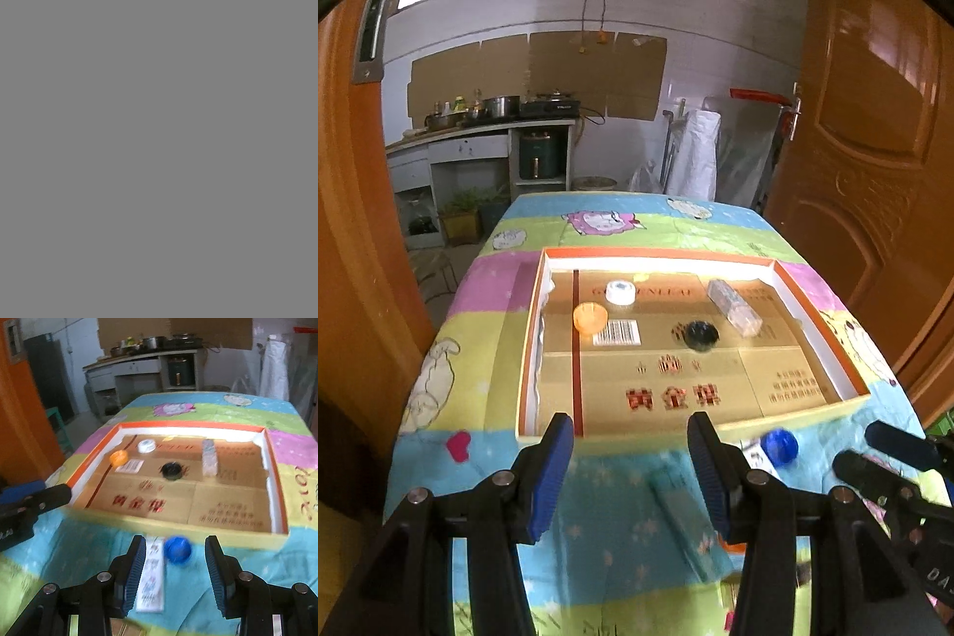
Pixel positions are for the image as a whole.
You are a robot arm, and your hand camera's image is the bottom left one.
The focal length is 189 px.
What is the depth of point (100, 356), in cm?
184.7
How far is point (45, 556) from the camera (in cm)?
20.1
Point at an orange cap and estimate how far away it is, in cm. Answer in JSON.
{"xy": [118, 457], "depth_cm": 30.2}
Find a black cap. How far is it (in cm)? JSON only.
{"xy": [171, 469], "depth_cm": 26.9}
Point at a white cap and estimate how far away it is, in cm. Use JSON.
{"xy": [146, 446], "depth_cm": 32.4}
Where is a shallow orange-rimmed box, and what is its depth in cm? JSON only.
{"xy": [189, 425], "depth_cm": 34.4}
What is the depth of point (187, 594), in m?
0.165
